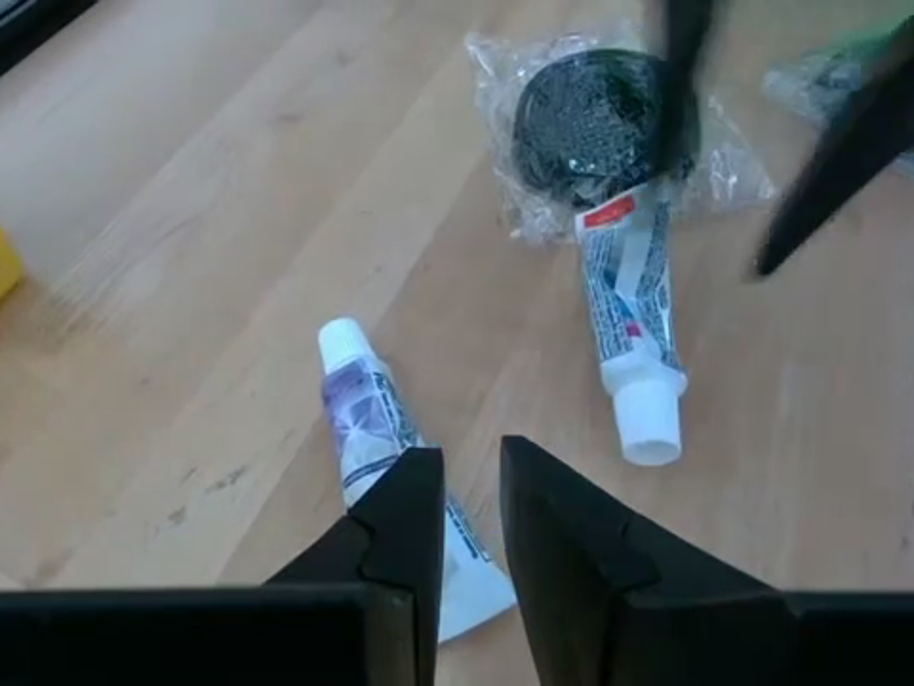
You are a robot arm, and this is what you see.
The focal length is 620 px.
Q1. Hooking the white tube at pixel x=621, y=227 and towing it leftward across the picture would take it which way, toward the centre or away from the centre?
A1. Toward the centre

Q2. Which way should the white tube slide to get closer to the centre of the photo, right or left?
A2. Left

